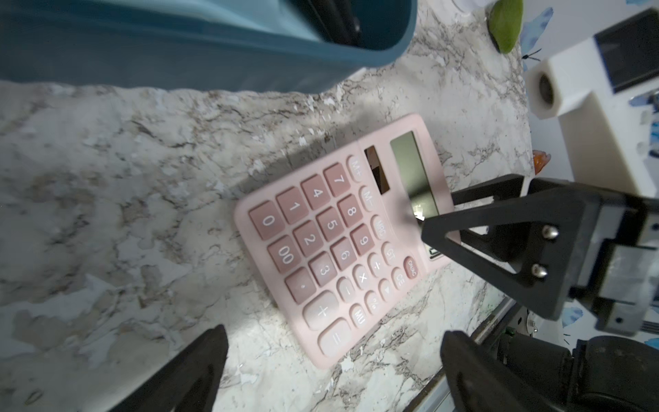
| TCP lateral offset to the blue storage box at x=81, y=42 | 7.4 cm left |
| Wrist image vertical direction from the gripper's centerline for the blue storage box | up |
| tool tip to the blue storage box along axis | 2.0 cm |
